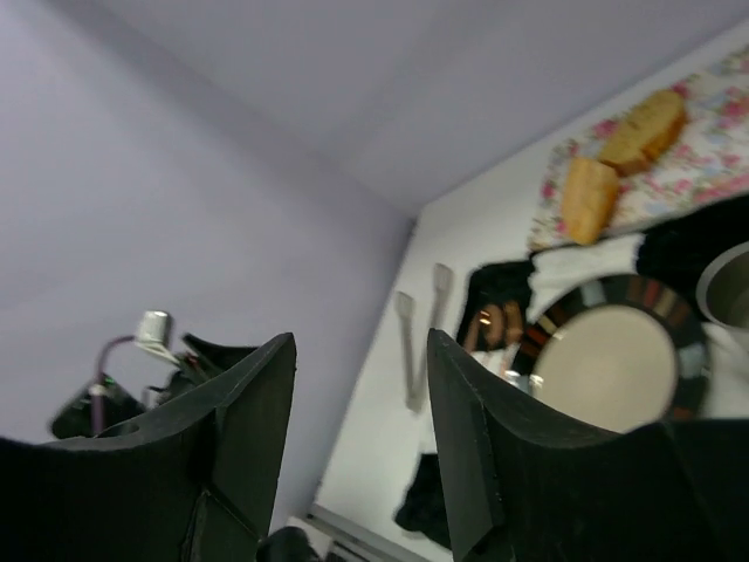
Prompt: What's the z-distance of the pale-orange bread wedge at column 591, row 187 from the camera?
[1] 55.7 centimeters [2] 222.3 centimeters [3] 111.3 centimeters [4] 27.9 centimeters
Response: 1

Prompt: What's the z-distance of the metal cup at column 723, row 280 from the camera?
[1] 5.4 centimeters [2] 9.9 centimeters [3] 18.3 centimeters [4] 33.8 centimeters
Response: 4

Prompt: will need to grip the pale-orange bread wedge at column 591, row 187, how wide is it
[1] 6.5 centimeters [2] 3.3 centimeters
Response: 1

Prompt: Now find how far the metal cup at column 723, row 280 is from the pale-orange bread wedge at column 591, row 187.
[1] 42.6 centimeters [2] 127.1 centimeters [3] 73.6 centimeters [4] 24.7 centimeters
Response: 4

